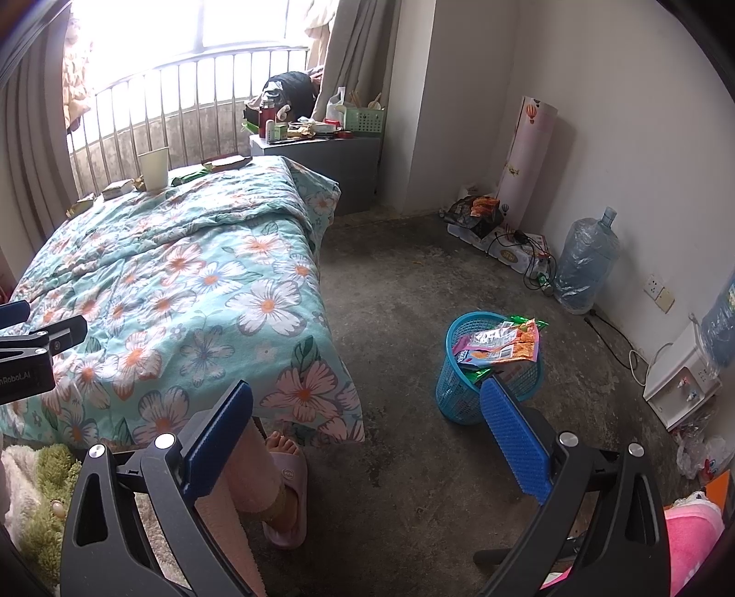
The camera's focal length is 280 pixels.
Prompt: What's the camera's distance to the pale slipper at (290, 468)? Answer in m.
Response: 0.502

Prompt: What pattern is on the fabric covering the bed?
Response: It has large flowers in orange, white and blue on a light turquoise background.

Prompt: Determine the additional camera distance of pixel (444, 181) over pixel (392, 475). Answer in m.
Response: 0.844

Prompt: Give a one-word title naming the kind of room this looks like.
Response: Bedroom

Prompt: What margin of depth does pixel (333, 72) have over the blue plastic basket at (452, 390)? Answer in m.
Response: 0.469

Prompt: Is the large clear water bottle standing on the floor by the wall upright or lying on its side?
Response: Standing upright

